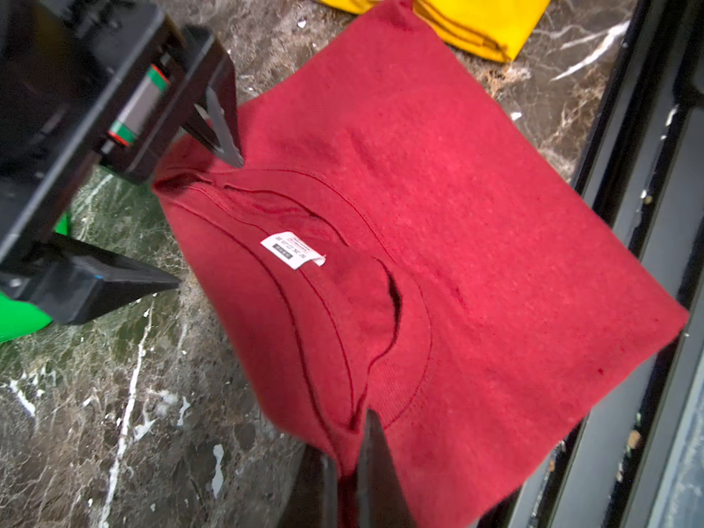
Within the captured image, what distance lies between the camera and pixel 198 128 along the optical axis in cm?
16.5

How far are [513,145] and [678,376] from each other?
0.489ft

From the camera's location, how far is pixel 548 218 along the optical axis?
17.7 centimetres

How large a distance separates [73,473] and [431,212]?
12.49 inches

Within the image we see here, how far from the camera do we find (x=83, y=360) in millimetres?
237

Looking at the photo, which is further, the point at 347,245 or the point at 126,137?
the point at 347,245

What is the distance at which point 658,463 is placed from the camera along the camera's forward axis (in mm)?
161

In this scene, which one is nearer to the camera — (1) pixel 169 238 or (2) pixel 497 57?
(2) pixel 497 57

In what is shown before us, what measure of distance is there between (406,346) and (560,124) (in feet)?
0.570

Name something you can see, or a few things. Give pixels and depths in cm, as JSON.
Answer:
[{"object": "yellow-orange t-shirt", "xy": [481, 22], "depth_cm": 19.6}]

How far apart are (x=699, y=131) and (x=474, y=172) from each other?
136mm

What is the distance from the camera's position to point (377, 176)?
0.191 meters

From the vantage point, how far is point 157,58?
0.119m

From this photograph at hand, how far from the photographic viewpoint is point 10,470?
9.23 inches

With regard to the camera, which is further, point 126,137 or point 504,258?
point 504,258

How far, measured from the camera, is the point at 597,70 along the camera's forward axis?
19.6cm

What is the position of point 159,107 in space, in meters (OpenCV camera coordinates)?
(-0.083, -0.063, 0.125)

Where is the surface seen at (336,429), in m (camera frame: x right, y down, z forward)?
(-0.004, 0.042, 0.083)
